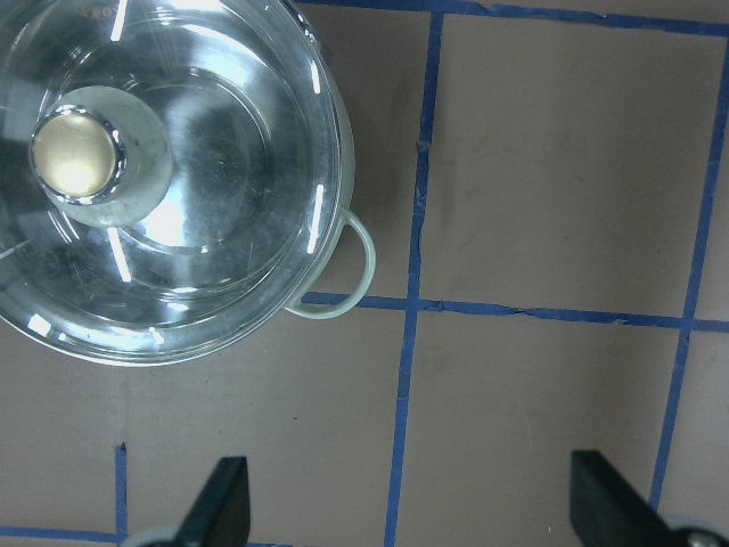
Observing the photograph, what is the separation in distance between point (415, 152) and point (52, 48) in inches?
10.21

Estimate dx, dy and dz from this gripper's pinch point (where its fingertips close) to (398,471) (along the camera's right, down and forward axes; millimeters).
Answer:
(13, 120, 311)

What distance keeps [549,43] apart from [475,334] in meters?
0.24

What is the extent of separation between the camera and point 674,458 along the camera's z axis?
0.47 m

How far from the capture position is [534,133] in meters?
0.42

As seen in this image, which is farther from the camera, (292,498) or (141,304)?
(292,498)

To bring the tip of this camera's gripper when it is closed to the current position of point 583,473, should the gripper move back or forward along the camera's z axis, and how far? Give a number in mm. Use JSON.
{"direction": "back", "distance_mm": 23}

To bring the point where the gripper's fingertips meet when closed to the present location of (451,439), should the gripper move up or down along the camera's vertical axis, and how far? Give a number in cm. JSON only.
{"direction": "down", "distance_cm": 9.0}

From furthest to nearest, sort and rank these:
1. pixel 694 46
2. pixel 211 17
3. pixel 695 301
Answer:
pixel 695 301
pixel 694 46
pixel 211 17

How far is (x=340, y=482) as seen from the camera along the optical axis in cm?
47.2

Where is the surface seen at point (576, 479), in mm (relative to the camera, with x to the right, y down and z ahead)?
(55, 56, 141)

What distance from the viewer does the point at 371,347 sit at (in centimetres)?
45.2

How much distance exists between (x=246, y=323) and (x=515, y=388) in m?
0.26

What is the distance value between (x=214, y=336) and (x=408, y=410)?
212mm

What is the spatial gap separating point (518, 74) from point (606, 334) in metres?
0.23

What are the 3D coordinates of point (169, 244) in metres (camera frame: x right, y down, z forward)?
(-0.145, -0.018, 0.377)

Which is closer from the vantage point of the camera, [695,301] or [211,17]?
[211,17]

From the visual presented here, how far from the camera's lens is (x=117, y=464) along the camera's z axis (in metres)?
0.47

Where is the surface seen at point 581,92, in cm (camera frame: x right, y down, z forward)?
(16.7, -14.1, 41.9)

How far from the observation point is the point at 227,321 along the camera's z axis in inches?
12.38

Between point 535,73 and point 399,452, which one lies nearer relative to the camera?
point 535,73

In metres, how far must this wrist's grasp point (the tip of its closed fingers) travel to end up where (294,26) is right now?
0.24

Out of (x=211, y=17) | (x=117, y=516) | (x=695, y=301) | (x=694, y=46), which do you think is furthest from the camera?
(x=117, y=516)

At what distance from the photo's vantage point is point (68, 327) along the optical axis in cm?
31.7

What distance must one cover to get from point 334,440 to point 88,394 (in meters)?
0.22

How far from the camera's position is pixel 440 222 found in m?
0.43

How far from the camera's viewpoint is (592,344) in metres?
0.45
